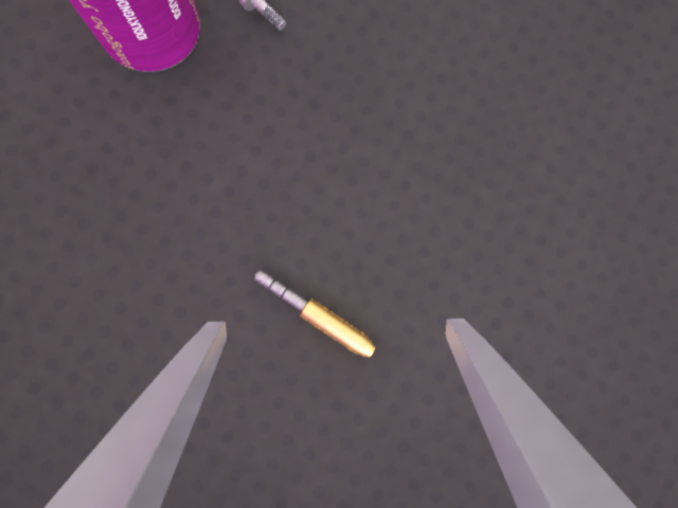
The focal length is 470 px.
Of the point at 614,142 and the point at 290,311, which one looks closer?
the point at 290,311

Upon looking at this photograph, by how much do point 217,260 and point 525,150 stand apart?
0.589 feet

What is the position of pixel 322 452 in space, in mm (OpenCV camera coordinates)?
(-8, 99, 232)

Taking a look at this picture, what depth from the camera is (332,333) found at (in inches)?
9.10

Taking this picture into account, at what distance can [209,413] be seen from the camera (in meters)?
0.23

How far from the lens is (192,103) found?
251 mm

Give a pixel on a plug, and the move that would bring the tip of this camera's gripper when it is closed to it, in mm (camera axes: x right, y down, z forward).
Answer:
[320,316], offset (-8, 8, 87)

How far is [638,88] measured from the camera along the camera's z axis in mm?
273

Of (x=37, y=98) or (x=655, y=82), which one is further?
(x=655, y=82)

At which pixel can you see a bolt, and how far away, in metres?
(265, 12), 0.252 metres

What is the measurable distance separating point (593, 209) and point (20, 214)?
304mm

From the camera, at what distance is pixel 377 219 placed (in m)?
0.25

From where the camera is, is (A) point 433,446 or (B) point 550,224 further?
(B) point 550,224

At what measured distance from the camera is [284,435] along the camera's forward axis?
23.2 centimetres

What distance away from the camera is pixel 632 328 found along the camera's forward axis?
0.25 meters

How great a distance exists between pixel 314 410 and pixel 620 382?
163mm

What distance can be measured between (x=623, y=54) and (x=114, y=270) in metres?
0.31

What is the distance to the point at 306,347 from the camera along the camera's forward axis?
0.24 metres

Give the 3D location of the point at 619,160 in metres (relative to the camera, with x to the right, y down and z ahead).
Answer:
(0.159, -0.053, 0.266)
